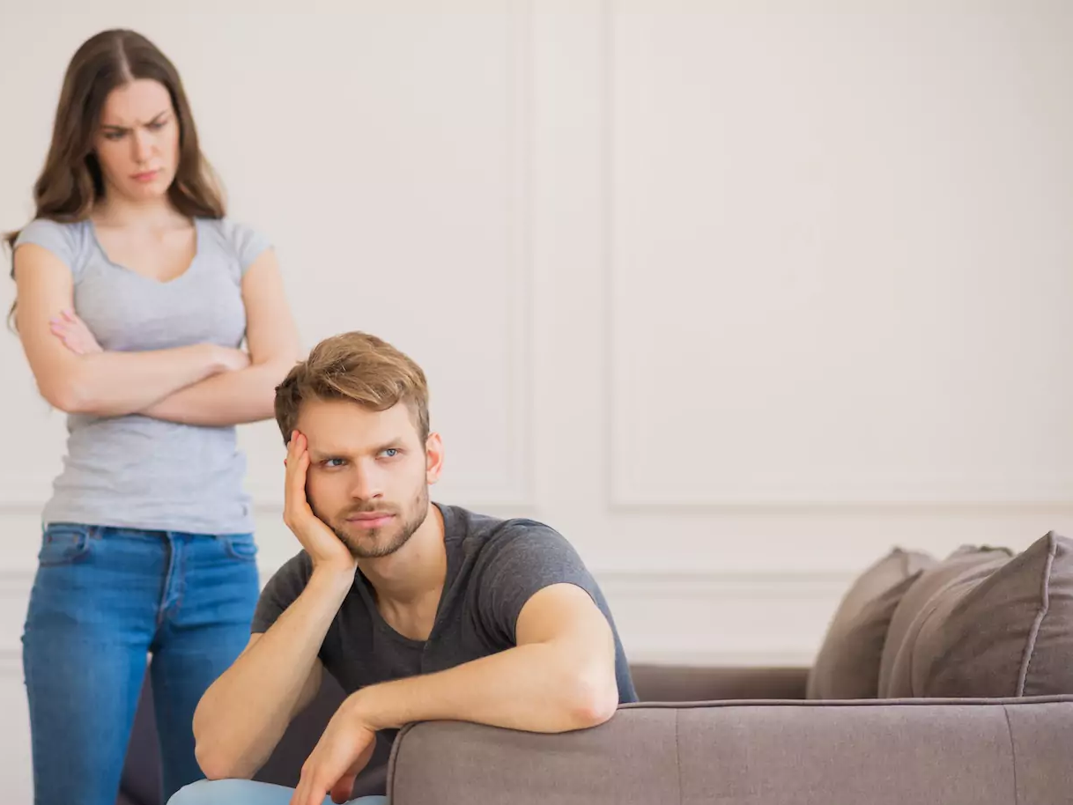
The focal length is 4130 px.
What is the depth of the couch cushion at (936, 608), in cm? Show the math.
Opposite edges: (988, 547), (878, 697)
Real size ~ 24.8 cm
Size in pixels = sqrt((988 - 878)**2 + (697 - 547)**2) = 186 px
Depth = focal length * real size / size in pixels = 4130 * 24.8 / 186 = 550.7 cm
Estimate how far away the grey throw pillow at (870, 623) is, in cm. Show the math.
Opposite edges: (902, 548), (834, 699)
Real size ~ 22.5 cm
Size in pixels = sqrt((902 - 834)**2 + (699 - 548)**2) = 166 px
Depth = focal length * real size / size in pixels = 4130 * 22.5 / 166 = 559.8 cm
